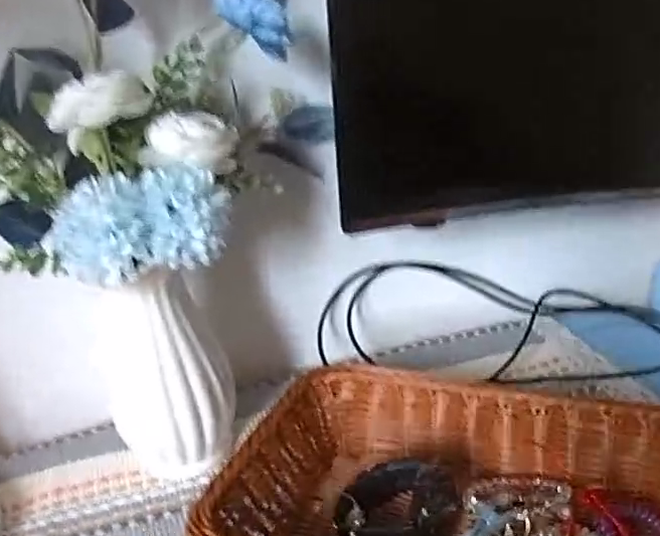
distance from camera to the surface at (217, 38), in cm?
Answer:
approximately 43.4 centimetres
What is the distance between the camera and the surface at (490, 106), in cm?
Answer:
approximately 41.7 centimetres
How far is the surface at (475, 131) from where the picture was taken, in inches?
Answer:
approximately 16.5 inches
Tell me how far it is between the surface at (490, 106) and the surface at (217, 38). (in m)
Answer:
approximately 0.202 metres
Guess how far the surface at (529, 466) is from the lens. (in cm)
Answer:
approximately 37.6 centimetres
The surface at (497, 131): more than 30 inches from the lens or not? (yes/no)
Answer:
no
